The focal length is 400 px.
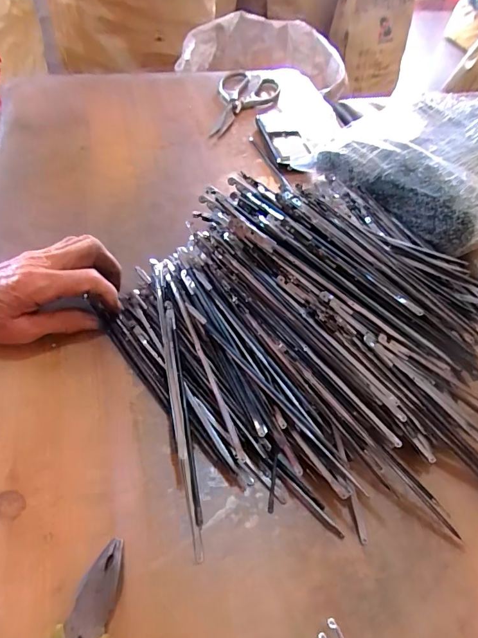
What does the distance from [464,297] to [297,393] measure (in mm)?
164

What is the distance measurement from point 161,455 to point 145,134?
446mm

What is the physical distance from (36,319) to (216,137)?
1.202 feet

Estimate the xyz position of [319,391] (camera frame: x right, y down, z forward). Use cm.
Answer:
(5.7, 5.1, 28.6)

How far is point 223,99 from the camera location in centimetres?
63.3

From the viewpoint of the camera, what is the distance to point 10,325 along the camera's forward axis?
31.3 cm

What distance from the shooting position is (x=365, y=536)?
0.268 m

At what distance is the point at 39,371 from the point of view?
0.329 metres

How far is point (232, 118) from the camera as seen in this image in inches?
23.20

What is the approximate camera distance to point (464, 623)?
0.797 ft

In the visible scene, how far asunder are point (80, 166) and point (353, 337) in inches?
15.97

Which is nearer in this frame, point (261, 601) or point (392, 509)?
point (261, 601)

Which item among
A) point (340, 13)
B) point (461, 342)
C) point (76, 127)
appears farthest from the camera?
point (340, 13)

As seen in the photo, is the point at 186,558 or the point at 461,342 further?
the point at 461,342

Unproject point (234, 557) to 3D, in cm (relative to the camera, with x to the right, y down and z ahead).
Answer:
(-0.3, 15.0, 25.5)

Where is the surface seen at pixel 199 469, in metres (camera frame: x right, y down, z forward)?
(-0.028, 0.107, 0.288)

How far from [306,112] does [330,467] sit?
0.583m

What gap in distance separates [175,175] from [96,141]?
4.97 inches

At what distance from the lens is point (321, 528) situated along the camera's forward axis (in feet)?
0.890

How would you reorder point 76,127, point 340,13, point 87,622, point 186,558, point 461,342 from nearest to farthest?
point 87,622
point 186,558
point 461,342
point 76,127
point 340,13

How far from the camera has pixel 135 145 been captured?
0.536 metres

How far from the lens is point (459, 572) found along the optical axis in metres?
0.261
